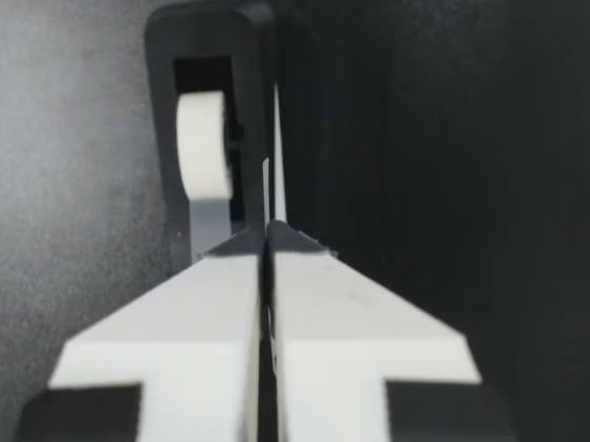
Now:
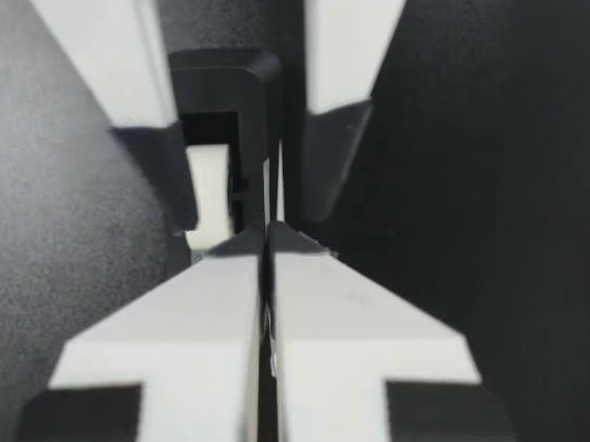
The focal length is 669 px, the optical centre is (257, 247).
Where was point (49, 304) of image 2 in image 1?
[51, 269]
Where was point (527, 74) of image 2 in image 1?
[525, 15]
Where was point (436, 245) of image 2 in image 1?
[439, 194]
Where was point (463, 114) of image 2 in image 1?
[461, 59]
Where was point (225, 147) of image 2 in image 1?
[219, 94]
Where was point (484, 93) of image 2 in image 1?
[482, 37]
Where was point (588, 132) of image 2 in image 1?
out of view
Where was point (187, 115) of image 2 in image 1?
[178, 60]
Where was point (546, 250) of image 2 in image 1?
[552, 195]
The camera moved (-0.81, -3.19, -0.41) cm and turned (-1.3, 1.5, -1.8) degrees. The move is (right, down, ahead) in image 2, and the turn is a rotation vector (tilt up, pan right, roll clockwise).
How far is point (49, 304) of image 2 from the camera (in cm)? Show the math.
Same point in image 1: (51, 269)
Lens distortion: small
Without the rotation = (51, 269) rotated by (1.3, -1.5, 1.8) degrees = (31, 247)
Disparity in y = 247 - 304 = -57 px
Pixels from centre = 247 - 247 = 0 px
Depth = (focal length * move down - pixels from centre * move ahead) / disparity = (669 * (-3.19) - 0 * (-0.41)) / (-57) = (-2134.11 - 0) / (-57) = -2134.11 / (-57) = 37.4 cm
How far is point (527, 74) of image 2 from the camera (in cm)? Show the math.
Same point in image 1: (525, 15)
Lens distortion: small
Without the rotation = (525, 15) rotated by (1.3, -1.5, 1.8) degrees = (514, 9)
Disparity in y = 9 - 74 = -65 px
Pixels from centre = 9 - 247 = -238 px
Depth = (focal length * move down - pixels from centre * move ahead) / disparity = (669 * (-3.19) - (-238) * (-0.41)) / (-65) = (-2134.11 - 97.58) / (-65) = -2231.69 / (-65) = 34.3 cm
